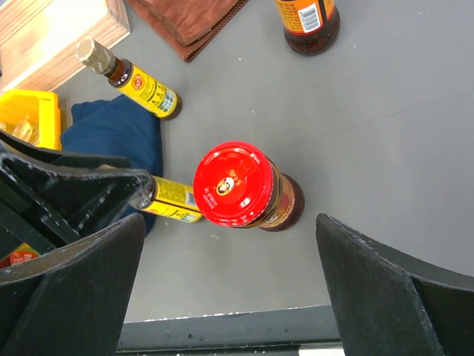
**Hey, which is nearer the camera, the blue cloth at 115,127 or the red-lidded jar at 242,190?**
the red-lidded jar

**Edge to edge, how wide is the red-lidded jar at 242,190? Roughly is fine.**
6 cm

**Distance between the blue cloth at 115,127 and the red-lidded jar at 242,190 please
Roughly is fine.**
31 cm

